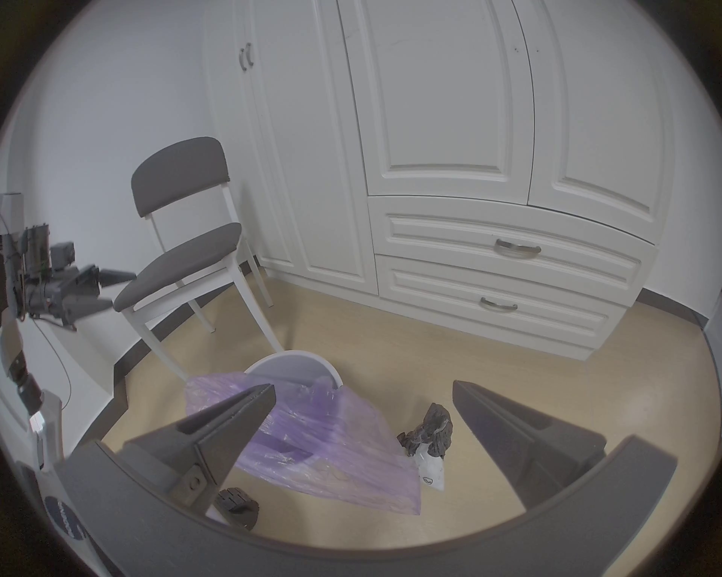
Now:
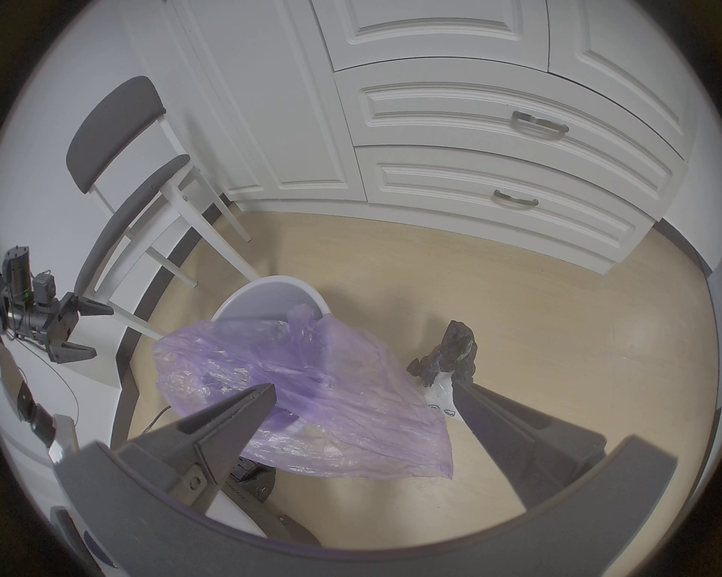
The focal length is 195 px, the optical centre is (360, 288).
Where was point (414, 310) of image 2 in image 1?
[407, 392]
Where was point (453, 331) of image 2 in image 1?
[433, 411]
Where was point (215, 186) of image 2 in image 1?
[252, 247]
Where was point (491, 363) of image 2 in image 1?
[469, 442]
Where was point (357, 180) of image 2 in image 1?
[373, 278]
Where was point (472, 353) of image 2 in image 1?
[447, 429]
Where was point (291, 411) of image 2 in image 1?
[307, 450]
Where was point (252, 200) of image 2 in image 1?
[281, 271]
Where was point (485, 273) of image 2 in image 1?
[471, 365]
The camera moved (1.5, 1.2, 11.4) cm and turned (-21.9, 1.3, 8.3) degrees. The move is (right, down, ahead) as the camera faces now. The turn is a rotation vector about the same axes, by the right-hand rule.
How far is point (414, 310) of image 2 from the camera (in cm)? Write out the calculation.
Same point in image 1: (407, 392)
Lens distortion: too large to triangulate
Estimated depth ≈ 45.6 cm
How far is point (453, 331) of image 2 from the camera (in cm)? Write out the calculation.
Same point in image 1: (433, 411)
Lens distortion: too large to triangulate
Estimated depth ≈ 26.4 cm
